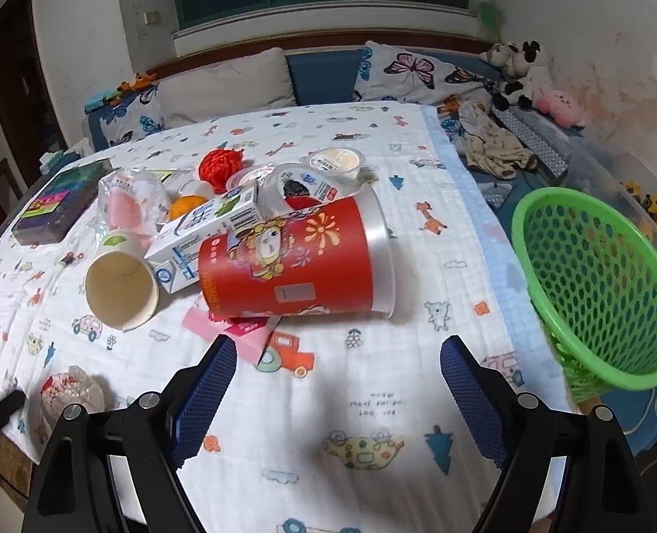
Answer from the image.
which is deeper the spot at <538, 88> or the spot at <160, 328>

spot at <538, 88>

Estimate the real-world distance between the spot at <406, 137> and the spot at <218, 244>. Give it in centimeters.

37.3

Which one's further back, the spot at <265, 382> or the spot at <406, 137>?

spot at <406, 137>

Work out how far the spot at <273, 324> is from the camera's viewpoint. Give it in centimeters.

21.6

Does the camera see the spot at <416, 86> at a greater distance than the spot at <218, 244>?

Yep.

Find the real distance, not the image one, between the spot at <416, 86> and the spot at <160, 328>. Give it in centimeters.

121.4

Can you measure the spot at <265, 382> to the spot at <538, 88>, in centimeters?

136.4

